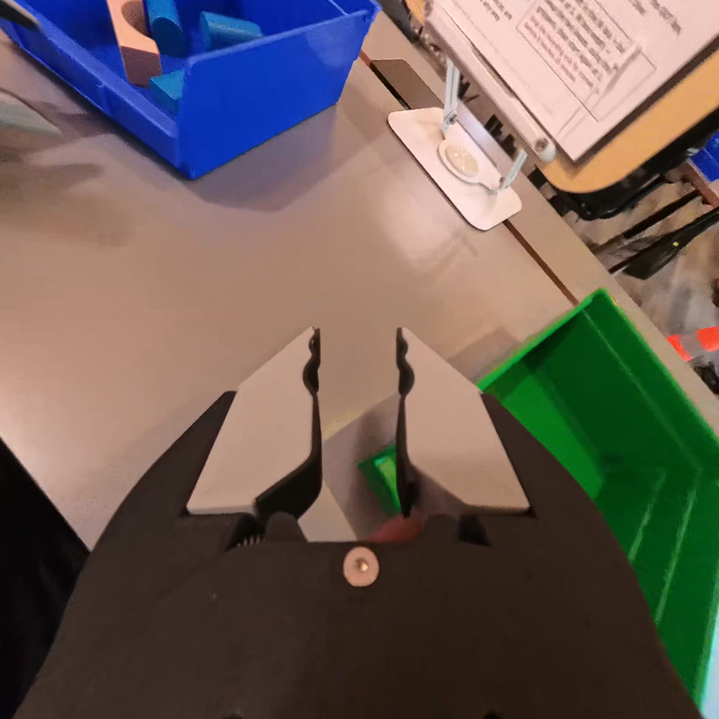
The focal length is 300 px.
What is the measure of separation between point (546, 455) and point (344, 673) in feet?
0.201

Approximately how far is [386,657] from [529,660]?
0.019 metres

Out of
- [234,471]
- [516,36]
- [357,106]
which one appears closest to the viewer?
[234,471]

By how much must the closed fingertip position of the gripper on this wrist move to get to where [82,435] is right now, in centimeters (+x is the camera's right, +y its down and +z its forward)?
(-16.9, 6.1, 3.2)

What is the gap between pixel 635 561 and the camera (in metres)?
0.253

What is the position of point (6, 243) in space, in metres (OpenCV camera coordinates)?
(-0.240, -0.079, 0.205)

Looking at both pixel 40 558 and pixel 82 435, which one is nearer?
pixel 82 435

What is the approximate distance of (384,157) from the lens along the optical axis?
41.1 centimetres

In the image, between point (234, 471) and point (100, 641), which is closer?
point (100, 641)

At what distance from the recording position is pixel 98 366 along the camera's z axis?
20.1 centimetres

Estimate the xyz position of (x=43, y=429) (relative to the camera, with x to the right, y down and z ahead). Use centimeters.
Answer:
(-18.8, 4.1, 17.9)

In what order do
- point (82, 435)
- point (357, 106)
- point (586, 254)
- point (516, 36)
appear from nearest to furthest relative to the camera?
point (82, 435) < point (516, 36) < point (357, 106) < point (586, 254)

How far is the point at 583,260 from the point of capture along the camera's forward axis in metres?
0.533

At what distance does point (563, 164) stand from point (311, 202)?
27.3 cm

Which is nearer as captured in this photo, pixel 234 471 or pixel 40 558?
pixel 234 471

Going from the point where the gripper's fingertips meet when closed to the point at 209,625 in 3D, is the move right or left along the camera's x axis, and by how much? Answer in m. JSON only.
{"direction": "left", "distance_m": 0.021}

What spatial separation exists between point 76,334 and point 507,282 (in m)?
0.460

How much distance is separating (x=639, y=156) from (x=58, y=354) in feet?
1.680

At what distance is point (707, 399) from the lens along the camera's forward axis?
0.533 metres

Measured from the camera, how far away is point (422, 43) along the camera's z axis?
275.8 cm

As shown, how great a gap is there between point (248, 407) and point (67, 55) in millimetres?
322

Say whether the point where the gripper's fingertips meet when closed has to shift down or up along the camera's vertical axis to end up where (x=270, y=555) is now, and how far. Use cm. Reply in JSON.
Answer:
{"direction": "down", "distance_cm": 4.8}

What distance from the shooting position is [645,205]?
3.214m

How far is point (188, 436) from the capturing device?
78 mm

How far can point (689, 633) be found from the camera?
0.640ft

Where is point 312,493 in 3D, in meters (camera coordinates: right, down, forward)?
(-0.012, 0.033, 0.074)

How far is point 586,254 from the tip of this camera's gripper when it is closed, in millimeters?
598
